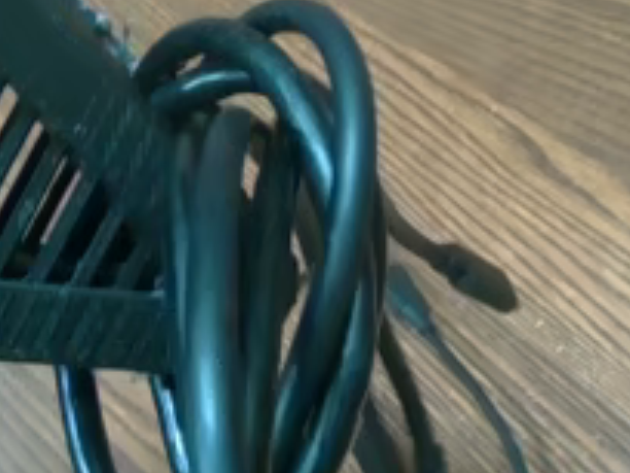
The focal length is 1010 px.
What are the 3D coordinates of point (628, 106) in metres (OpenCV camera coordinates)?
(0.126, -0.052, 0.404)

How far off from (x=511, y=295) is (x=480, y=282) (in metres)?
0.014

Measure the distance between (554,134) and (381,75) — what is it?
0.307ft

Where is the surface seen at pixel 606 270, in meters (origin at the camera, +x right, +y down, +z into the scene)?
(0.106, 0.012, 0.368)

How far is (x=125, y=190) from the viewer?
11.4 centimetres

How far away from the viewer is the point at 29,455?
426 mm

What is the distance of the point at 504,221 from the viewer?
397 millimetres

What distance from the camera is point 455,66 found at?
1.481 ft

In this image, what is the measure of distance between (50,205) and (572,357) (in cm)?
27.1

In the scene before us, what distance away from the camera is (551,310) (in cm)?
36.9

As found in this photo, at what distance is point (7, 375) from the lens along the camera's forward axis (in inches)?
17.91

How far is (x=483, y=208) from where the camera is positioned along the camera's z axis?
0.405 meters

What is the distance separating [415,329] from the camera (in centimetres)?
38.6

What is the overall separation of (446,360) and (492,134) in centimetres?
10.4

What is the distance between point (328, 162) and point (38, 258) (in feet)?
0.117

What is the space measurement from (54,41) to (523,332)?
288 mm

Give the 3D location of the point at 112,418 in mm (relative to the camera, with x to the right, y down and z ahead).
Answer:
(-84, 76, 418)

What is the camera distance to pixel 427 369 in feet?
1.229
